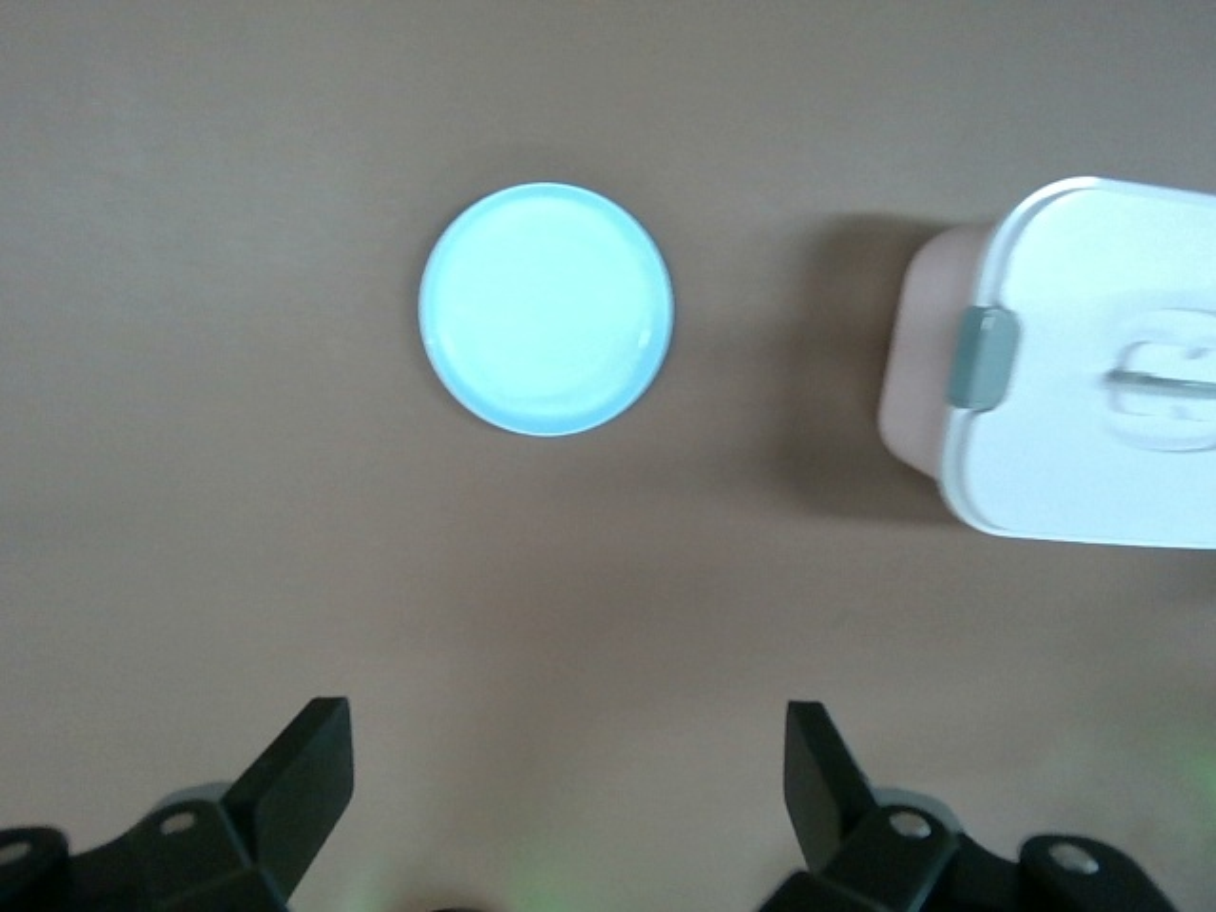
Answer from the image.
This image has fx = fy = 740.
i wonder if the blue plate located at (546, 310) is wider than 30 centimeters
nope
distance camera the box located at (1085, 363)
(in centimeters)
48.3 centimeters
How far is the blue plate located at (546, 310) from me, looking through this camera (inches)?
22.2 inches
